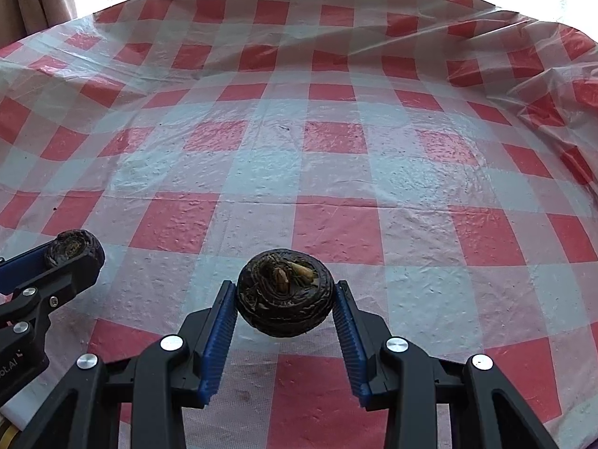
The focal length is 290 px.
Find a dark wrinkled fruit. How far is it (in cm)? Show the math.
Pixel: (284, 289)
Edges: (237, 289), (332, 297)
Size in the image = √((332 − 237)² + (297 − 289)²) = 95 px
Real size ≈ 3.8 cm
Depth = focal length × real size / size in the image = 290 × 3.8 / 95 = 11.6 cm
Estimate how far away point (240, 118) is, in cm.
29.4
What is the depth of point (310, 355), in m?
0.131
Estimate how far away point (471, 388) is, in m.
0.054
